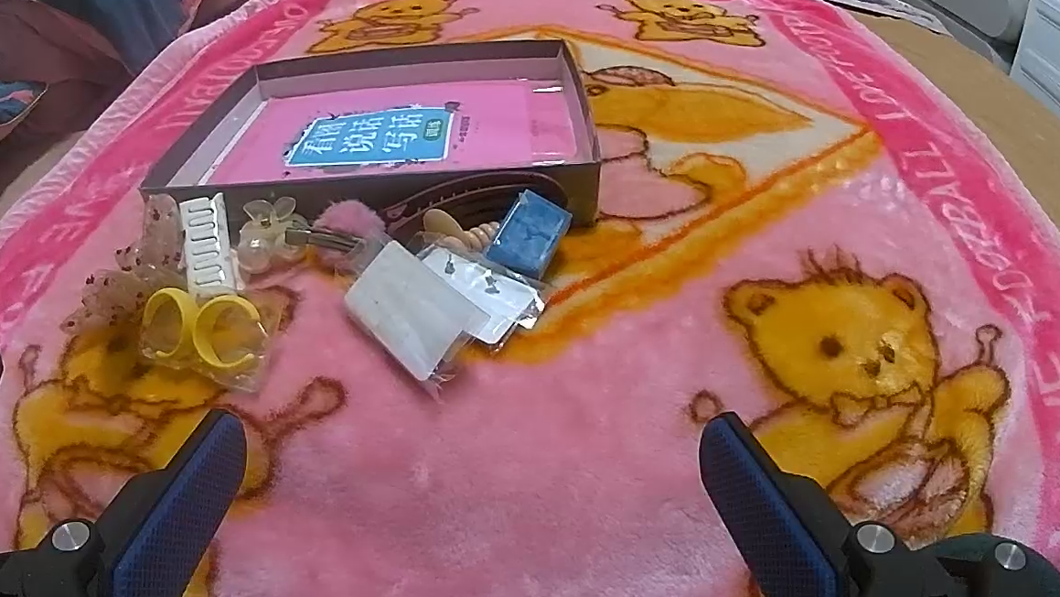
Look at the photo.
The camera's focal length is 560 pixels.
To slide the white comb clip away from the blue card at <413, 133>, which way should I push it, right or left, from the camera's view?
Answer:
left
Relative to the white comb clip, does the blue card at <413, 133> belong to the background or the foreground of the shot?
Answer:
the background
If someone pokes the right side of the blue card at <413, 133> from the camera's perspective, does it slide farther or closer with respect to the white comb clip?
Answer:
closer
When rendering a z-buffer whose values increase with distance from the camera, which has the larger value, the white comb clip or the blue card at <413, 133>?
Answer:
the blue card
